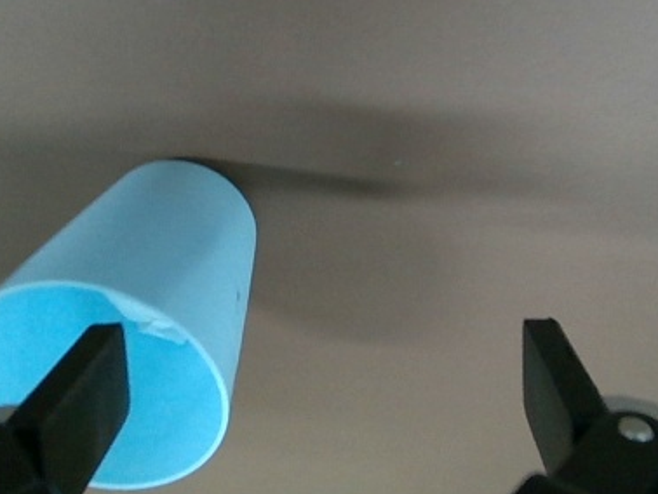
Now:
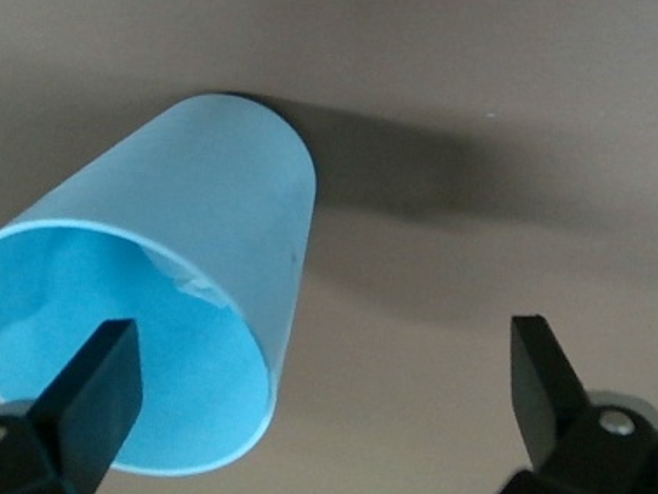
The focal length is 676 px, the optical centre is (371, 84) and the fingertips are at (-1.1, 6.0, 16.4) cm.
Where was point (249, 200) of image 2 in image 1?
[199, 249]
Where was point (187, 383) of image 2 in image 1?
[149, 412]
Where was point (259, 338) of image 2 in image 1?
[214, 364]
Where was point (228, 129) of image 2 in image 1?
[179, 190]
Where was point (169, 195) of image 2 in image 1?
[134, 253]
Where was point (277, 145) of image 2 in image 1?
[221, 200]
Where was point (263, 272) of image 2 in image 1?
[214, 310]
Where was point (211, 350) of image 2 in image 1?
[170, 382]
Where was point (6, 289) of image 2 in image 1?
out of view
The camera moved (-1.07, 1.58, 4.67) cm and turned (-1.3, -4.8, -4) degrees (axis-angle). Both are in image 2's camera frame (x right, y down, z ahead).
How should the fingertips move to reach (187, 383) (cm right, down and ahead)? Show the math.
Match in image 1: (149, 412)
Lens distortion: small, but the shift is too small to rely on once the turn is undone
Depth ≈ 18.1 cm
Right of the camera = (x - centre x) × depth / focal length = (187 - 371) × 18.1 / 676 = -4.9 cm
Down from the camera = (y - centre y) × depth / focal length = (383 - 84) × 18.1 / 676 = 8.0 cm
From the fingertips = (right, down, depth) - fingertips = (-4.9, 8.0, 18.1) - (-1.1, 6.0, 16.4) = (-3.8, 2.0, 1.7) cm
If I closed now, would that point be between the fingertips? no
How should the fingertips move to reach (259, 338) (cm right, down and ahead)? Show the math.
Match in image 1: (214, 364)
Lens distortion: small
Without the rotation = (214, 364) rotated by (1.3, 4.8, 4) degrees = (256, 332)
Shift in y = 332 - 338 = -6 px, too small to triangulate
Depth ≈ 14.5 cm
Right of the camera = (x - centre x) × depth / focal length = (259 - 371) × 14.5 / 676 = -2.4 cm
Down from the camera = (y - centre y) × depth / focal length = (338 - 84) × 14.5 / 676 = 5.4 cm
From the fingertips = (right, down, depth) - fingertips = (-2.4, 5.4, 14.5) - (-1.1, 6.0, 16.4) = (-1.3, -0.6, -1.9) cm
If I closed now, would that point be between the fingertips? yes
